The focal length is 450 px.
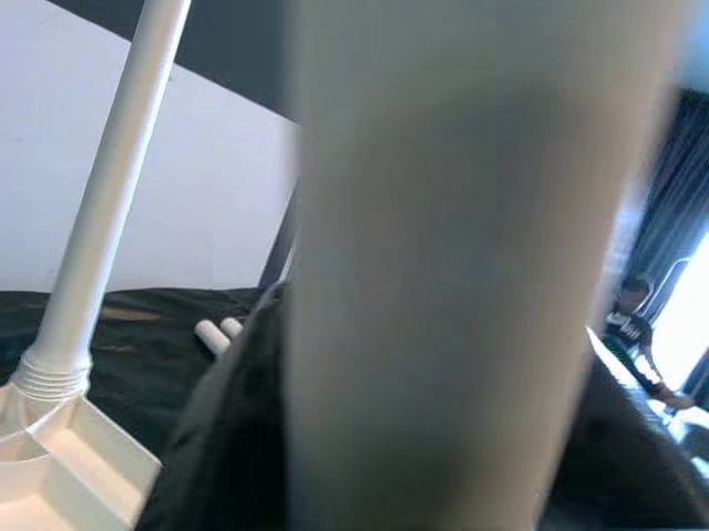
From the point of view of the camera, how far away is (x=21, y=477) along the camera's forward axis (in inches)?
12.58

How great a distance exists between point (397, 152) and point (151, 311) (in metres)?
0.74

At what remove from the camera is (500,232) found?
0.05m

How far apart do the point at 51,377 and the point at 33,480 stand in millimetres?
87

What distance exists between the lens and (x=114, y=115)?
1.149 ft

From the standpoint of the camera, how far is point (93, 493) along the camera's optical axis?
0.32 metres

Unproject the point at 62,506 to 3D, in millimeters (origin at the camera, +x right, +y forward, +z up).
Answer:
(-213, 316, -169)

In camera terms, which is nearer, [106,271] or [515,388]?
[515,388]

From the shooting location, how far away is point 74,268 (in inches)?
14.37

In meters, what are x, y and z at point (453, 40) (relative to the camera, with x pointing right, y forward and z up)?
(0.010, 0.049, 0.026)

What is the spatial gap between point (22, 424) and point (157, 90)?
11.73 inches

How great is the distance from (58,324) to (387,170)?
1.378 feet

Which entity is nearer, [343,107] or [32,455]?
[343,107]

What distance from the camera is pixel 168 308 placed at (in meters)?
0.73

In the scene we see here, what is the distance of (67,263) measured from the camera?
0.37 meters

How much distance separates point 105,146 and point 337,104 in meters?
0.37

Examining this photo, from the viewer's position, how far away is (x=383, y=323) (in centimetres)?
5.9

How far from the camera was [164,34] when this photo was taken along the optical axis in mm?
346

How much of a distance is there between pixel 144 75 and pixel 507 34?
14.80 inches

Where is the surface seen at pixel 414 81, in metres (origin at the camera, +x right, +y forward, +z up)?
(0.006, 0.052, 0.022)

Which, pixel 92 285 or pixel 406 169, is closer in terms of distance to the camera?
pixel 406 169
